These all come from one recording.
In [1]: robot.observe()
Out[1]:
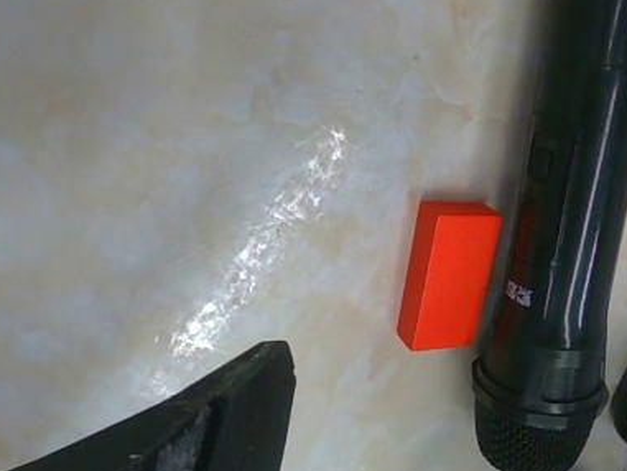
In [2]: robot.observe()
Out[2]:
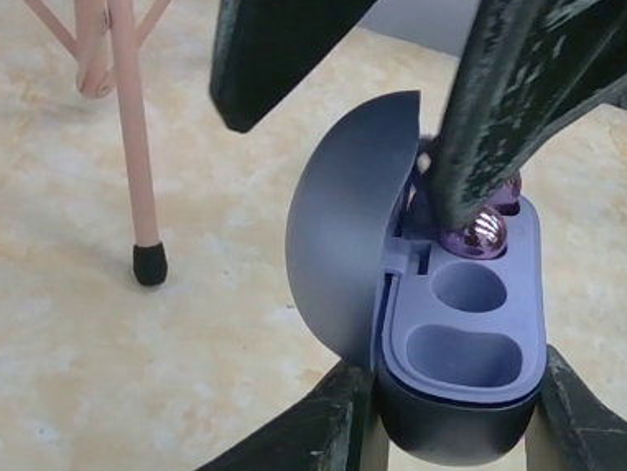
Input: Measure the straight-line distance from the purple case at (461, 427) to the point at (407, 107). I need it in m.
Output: 0.061 m.
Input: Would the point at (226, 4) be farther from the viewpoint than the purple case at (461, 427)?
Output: Yes.
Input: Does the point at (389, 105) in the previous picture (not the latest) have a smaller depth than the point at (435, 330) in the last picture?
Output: No.
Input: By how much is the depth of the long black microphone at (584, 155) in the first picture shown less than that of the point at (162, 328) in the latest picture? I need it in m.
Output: 0.247 m.
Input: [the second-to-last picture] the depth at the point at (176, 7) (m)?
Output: 0.187 m.
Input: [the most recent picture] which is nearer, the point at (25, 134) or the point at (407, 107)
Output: The point at (407, 107).
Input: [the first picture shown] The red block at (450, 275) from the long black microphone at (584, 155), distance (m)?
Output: 0.058 m.
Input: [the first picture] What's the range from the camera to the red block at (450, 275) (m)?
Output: 0.232 m.
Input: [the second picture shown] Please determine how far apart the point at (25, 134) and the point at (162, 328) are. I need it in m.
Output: 0.194 m.
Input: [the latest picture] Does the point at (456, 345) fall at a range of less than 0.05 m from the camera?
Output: No.
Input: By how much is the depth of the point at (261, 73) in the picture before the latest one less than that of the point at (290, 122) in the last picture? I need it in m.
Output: 0.413 m.
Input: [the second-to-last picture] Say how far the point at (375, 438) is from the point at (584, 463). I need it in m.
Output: 0.124 m.
